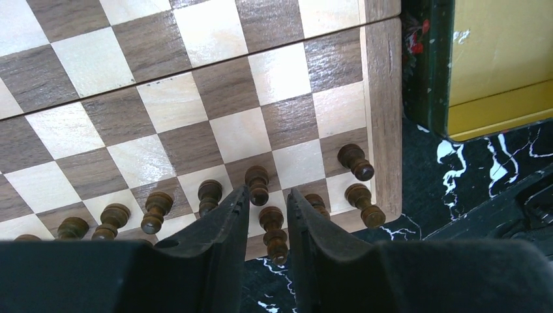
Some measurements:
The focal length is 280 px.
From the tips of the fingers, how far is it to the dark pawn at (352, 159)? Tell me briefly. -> The gap from the gripper tips to the dark pawn at (352, 159) is around 5.8 centimeters.
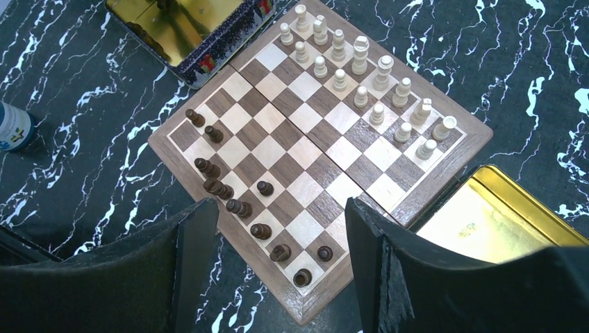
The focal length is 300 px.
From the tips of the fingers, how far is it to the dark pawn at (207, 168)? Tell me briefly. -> The gap from the gripper tips to the dark pawn at (207, 168) is around 19.5 centimeters.
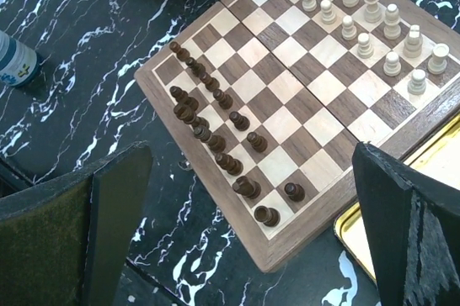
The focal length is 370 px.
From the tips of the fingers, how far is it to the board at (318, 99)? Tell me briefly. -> The gap from the gripper tips to the board at (318, 99) is around 22.6 centimeters.
